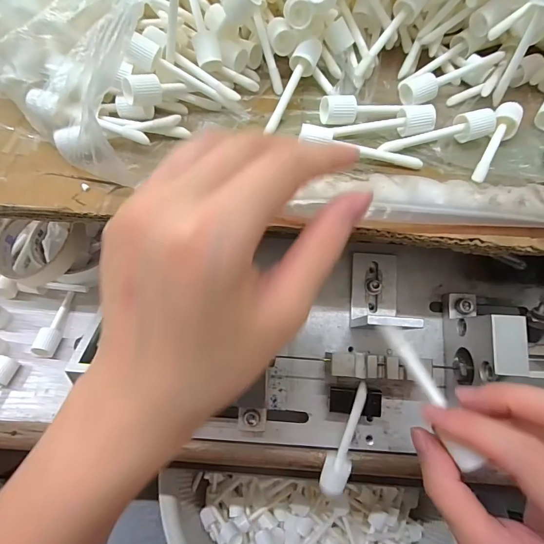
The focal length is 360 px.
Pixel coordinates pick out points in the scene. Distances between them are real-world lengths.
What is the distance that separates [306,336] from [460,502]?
0.143 meters

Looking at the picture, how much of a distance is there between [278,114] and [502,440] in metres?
0.228

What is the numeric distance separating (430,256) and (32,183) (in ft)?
0.982

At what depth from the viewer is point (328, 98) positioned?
239mm

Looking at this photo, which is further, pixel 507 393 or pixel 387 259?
pixel 387 259

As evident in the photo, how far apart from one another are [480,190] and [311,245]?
0.140 m

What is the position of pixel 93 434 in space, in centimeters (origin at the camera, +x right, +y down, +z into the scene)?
(-6.2, 5.6, 12.6)

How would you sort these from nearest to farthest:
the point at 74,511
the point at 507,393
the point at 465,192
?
the point at 74,511, the point at 507,393, the point at 465,192

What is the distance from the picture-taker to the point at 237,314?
115mm

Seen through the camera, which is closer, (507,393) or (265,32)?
(507,393)

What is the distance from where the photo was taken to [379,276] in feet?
0.950

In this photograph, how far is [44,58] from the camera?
0.241 meters

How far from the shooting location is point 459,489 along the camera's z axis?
17.6cm

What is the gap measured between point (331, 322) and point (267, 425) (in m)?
0.093

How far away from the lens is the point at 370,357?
0.829 feet

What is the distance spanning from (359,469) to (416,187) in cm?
21.3

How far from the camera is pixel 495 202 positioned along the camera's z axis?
0.210m

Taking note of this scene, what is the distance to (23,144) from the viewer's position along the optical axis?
26.3cm

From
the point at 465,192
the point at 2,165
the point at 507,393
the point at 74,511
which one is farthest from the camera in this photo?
the point at 2,165

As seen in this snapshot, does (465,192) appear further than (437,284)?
No

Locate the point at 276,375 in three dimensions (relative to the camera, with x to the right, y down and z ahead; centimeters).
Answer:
(0.3, 8.0, 28.3)

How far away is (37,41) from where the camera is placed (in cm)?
23.8

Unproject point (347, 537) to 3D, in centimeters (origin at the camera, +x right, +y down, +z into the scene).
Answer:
(8.7, 30.6, 42.0)
